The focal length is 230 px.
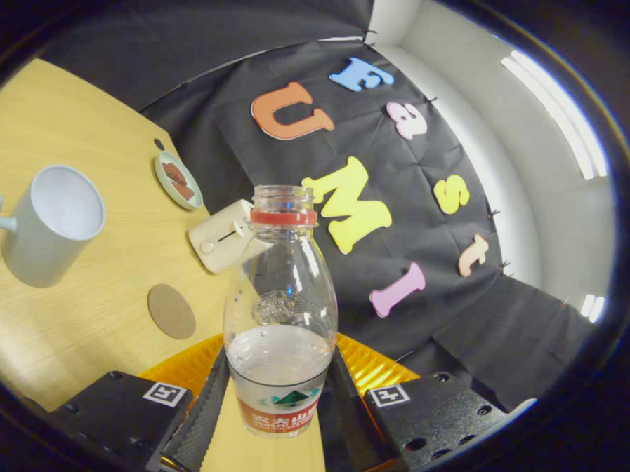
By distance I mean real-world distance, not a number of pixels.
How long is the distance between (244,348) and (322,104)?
41.66 inches

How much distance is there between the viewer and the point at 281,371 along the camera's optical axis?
90 mm

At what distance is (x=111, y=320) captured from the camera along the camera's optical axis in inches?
6.51

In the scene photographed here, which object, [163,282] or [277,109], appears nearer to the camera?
[163,282]

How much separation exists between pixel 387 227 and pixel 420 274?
0.313 metres

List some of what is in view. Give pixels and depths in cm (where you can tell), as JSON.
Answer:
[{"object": "coaster", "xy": [171, 311], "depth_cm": 28.0}, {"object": "bottle", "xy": [279, 321], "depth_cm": 9.4}, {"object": "tabletop", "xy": [104, 314], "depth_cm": 16.0}, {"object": "cup", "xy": [51, 223]}]

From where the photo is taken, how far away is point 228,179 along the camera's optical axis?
0.774 m

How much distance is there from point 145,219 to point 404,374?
463 millimetres

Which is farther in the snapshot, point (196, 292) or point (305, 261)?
point (196, 292)

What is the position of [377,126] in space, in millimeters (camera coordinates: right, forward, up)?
(308, 926, 576)

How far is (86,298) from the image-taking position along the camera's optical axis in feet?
0.479

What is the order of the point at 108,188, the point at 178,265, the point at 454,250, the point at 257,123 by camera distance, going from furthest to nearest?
the point at 454,250, the point at 257,123, the point at 178,265, the point at 108,188

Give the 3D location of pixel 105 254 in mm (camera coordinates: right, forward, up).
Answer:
(-276, 211, -25)

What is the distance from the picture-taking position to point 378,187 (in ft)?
3.047

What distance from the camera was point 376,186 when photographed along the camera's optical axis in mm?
926

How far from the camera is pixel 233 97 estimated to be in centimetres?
76.0

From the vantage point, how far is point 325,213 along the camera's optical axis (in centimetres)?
87.0

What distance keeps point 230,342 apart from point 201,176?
0.815 meters
